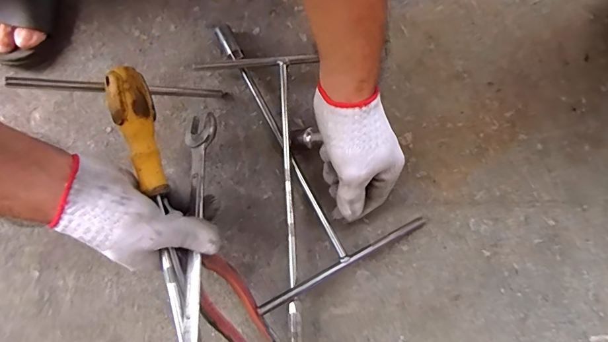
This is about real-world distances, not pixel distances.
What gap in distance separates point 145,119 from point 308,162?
0.596 feet

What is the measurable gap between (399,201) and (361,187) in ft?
0.300

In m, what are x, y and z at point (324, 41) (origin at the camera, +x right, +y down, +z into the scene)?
(0.016, -0.104, 0.309)

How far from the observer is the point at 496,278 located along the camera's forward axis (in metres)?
0.413

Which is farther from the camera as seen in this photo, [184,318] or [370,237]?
[370,237]

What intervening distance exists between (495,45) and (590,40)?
117 millimetres

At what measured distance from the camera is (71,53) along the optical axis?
45.8 cm

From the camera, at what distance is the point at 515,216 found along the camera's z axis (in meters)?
0.425

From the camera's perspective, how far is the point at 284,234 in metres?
0.420

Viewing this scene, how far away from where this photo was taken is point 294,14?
0.476m

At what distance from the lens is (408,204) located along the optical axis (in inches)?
16.93

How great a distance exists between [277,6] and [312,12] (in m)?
0.195

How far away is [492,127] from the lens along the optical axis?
0.446 meters

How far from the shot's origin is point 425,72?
1.511 feet

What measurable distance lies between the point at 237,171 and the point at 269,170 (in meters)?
0.037

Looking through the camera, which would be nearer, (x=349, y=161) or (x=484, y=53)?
(x=349, y=161)

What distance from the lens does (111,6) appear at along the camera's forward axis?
1.551 feet

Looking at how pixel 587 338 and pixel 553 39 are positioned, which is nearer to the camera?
pixel 587 338

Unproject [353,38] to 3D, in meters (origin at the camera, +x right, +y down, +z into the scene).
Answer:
(0.037, -0.099, 0.289)

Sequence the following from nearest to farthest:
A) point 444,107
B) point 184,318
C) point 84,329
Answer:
point 184,318 → point 84,329 → point 444,107

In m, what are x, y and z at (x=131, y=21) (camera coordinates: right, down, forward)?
(-0.210, -0.182, 0.469)

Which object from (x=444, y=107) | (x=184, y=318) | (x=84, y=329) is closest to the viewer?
(x=184, y=318)

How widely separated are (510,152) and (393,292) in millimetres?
209
